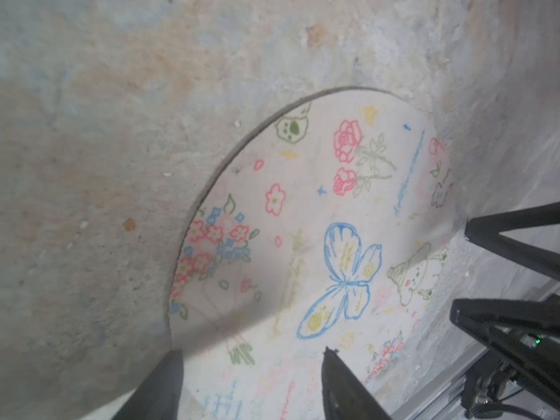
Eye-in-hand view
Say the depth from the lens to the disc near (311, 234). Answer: about 110 mm
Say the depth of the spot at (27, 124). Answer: about 53 mm
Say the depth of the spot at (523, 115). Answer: about 178 mm
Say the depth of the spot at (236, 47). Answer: about 73 mm
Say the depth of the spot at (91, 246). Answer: about 66 mm
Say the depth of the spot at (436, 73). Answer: about 123 mm
